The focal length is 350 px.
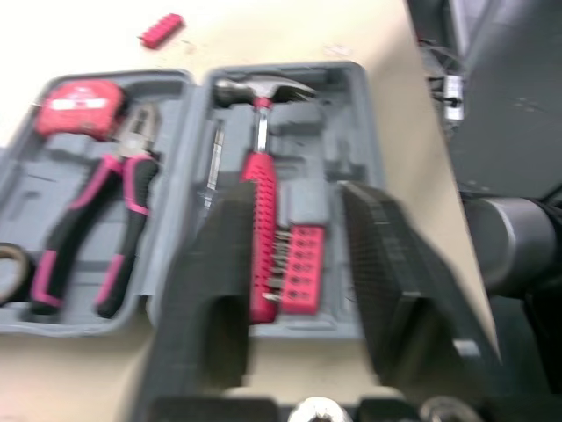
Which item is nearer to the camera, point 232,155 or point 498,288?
point 232,155

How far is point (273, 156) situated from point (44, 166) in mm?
165

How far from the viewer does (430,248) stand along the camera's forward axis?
6.7 cm

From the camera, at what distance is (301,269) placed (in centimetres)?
16.7

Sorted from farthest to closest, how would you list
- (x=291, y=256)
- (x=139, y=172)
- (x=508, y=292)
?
(x=508, y=292)
(x=139, y=172)
(x=291, y=256)

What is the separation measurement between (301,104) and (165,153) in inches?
4.00

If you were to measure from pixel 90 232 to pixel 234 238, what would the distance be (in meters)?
0.170

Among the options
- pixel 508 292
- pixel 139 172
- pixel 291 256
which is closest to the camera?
pixel 291 256

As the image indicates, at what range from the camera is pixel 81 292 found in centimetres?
18.0

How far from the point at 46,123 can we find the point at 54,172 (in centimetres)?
3.8

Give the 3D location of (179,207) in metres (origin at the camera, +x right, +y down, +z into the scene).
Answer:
(-0.057, -0.001, 0.195)

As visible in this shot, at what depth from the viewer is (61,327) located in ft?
0.542

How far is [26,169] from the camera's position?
24.1 cm

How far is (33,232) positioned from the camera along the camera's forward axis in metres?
0.213

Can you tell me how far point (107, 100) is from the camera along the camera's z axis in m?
0.256

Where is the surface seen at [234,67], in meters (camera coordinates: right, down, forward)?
(-0.035, -0.110, 0.266)

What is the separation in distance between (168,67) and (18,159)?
158 millimetres

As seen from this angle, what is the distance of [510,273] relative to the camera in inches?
11.52

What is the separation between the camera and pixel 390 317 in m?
0.062

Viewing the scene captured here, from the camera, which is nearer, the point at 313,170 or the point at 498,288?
the point at 313,170

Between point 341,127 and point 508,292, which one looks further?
point 508,292

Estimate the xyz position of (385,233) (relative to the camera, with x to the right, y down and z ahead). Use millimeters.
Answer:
(21, 5, 69)

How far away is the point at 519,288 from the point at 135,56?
426mm
